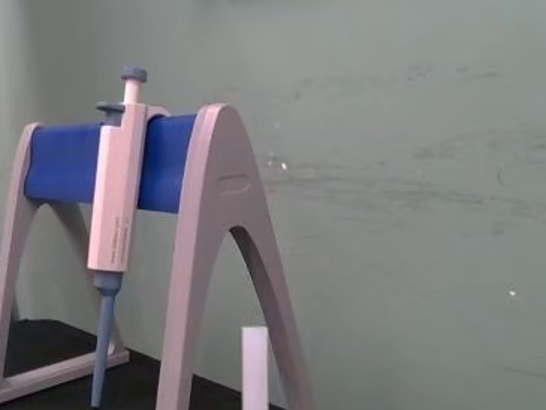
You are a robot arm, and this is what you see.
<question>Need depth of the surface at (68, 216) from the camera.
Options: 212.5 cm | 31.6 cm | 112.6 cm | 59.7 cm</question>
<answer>59.7 cm</answer>
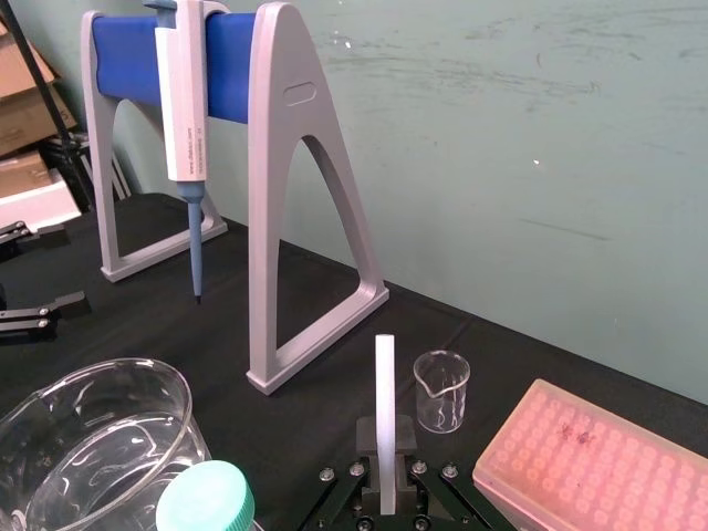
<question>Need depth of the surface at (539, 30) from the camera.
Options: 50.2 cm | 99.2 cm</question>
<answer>50.2 cm</answer>
